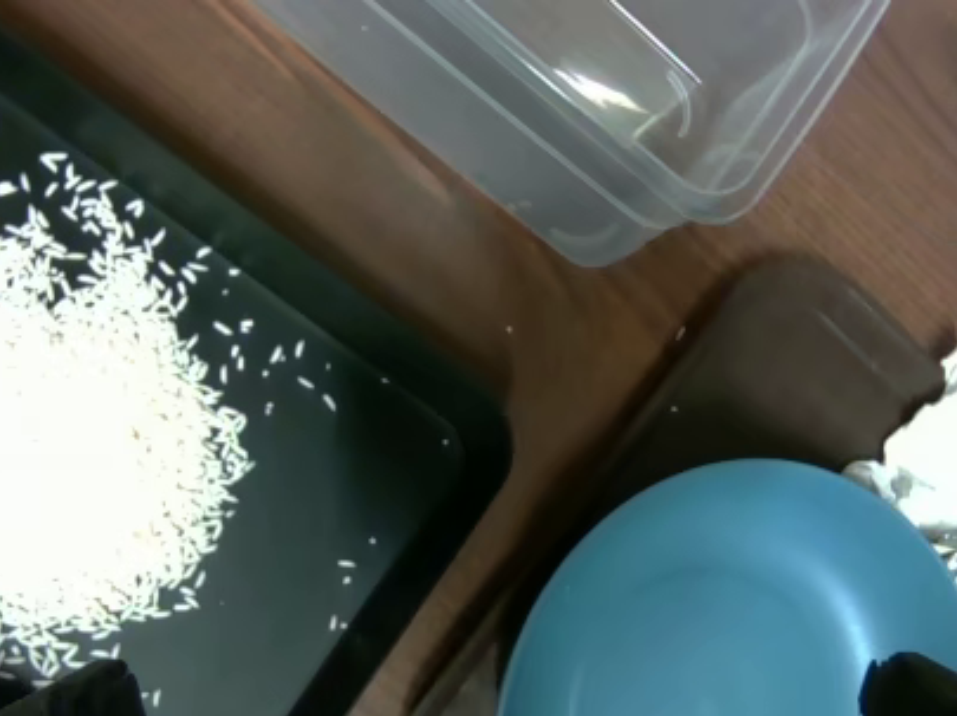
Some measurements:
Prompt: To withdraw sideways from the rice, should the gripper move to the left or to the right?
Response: right

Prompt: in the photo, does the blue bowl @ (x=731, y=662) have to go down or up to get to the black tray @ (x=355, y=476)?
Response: up

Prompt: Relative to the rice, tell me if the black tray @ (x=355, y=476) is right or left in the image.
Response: right

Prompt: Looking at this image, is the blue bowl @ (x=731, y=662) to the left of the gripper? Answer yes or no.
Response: no

